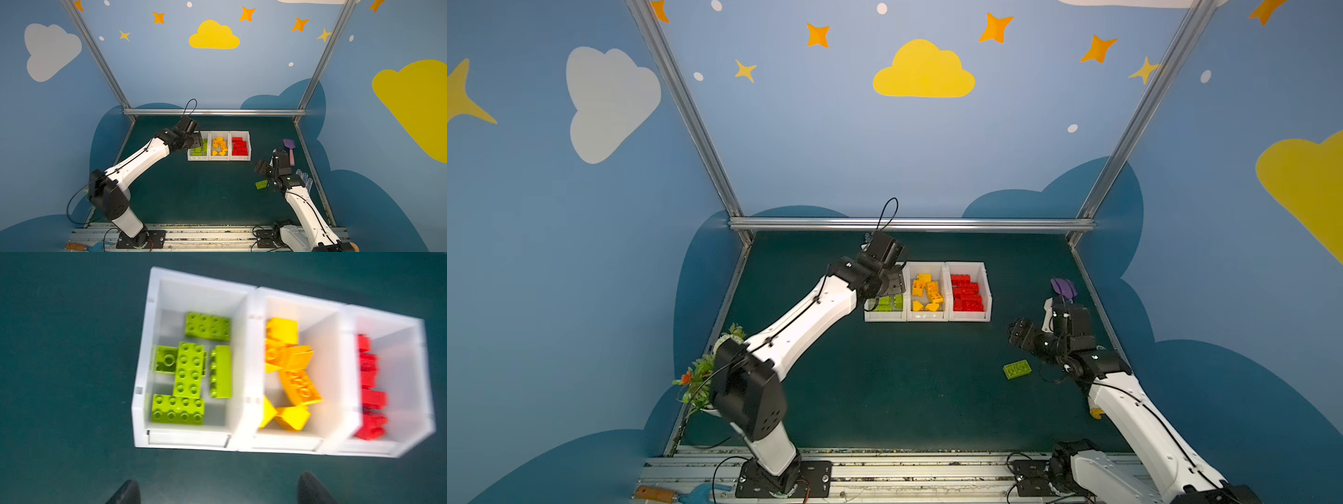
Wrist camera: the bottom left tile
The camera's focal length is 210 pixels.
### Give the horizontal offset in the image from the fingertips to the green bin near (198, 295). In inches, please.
left 0.7 in

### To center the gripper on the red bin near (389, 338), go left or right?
right

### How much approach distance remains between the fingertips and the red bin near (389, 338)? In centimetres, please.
~23.1 cm

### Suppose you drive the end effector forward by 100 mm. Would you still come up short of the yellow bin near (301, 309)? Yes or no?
yes

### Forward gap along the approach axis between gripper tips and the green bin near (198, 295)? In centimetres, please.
~20.5 cm

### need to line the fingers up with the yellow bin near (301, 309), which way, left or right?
right

